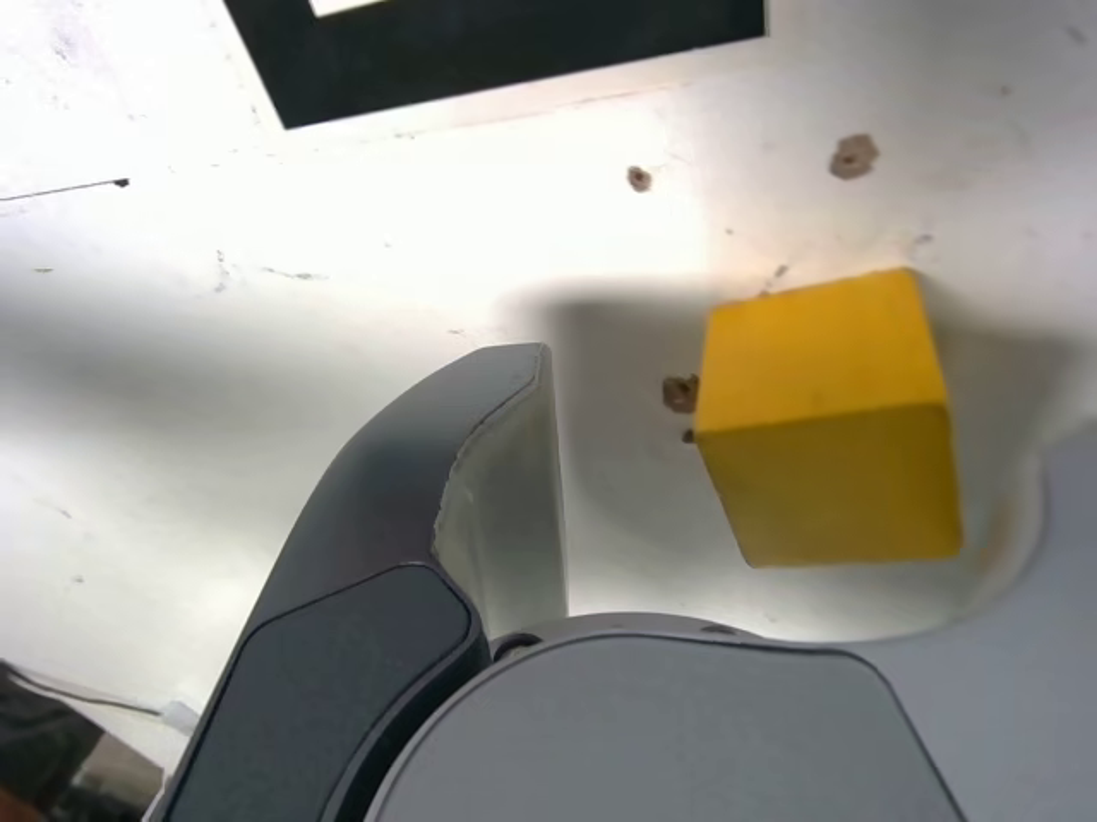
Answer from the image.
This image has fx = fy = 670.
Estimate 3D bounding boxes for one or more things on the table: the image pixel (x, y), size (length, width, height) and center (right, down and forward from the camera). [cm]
1. yellow cube: [823, 425], [3.8, 3.5, 4.8], [5.2, -0.1, 12.8] cm

